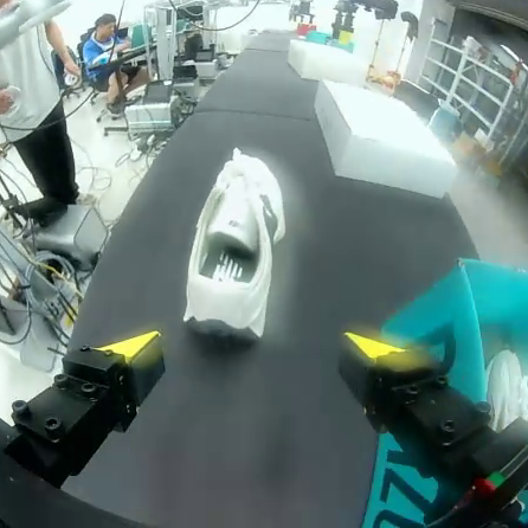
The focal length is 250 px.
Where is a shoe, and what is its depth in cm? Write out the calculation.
Location: (240, 225)
Endpoints: (196, 235), (271, 251)
Span in pixels = sqrt((271 - 196)**2 + (251 - 235)**2) = 77 px
Real span ~ 8.1 cm
Distance from the camera = focal length * real span / span in pixels = 250 * 8.1 / 77 = 26.3 cm
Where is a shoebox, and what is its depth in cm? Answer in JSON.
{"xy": [379, 143], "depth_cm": 39.4}
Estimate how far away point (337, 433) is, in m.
0.210
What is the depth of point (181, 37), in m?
2.687
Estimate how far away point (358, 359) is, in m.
0.086
